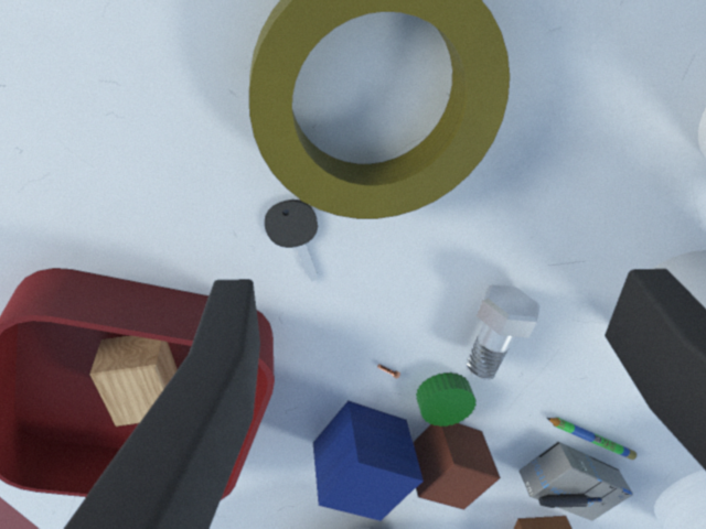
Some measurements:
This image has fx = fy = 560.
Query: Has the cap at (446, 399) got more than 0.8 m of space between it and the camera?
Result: No.
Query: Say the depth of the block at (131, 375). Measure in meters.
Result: Approximately 0.303 m.
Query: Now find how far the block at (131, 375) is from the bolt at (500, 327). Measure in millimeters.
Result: Approximately 206 mm.
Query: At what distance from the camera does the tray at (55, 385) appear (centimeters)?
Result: Approximately 33.9 cm.
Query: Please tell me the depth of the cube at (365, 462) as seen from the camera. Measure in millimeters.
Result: Approximately 350 mm.
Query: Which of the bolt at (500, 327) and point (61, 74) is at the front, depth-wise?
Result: Point (61, 74).
